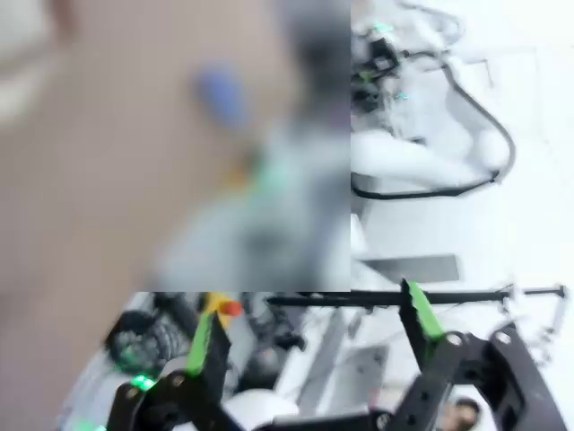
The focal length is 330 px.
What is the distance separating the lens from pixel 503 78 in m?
3.42

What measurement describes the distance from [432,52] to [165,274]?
90.9 cm

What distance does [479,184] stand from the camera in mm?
754

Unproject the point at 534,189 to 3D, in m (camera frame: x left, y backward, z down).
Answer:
(-2.905, -3.019, -0.370)

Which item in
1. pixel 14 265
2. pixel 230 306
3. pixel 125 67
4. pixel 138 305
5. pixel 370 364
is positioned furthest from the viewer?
pixel 370 364

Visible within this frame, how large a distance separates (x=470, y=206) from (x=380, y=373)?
9.736 ft

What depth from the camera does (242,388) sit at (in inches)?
34.81

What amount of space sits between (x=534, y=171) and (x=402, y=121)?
2.01m

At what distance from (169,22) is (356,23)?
6.777ft

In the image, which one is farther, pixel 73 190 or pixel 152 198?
pixel 152 198

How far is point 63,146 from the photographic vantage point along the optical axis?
376 millimetres

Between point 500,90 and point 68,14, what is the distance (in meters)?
4.82

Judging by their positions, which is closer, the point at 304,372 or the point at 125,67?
the point at 125,67

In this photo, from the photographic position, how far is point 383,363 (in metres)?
1.13

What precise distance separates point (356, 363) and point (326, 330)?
212 millimetres

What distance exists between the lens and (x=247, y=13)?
0.75m

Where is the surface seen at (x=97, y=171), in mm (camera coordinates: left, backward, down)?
(286, -428, -76)

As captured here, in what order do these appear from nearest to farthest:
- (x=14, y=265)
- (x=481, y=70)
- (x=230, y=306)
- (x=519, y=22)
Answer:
(x=14, y=265), (x=230, y=306), (x=519, y=22), (x=481, y=70)

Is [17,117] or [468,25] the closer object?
[17,117]

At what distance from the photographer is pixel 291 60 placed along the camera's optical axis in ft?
3.09

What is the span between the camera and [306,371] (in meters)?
1.01

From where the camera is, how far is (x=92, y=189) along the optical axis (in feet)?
1.38

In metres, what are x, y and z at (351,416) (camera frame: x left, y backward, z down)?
(-0.017, -0.075, 0.052)
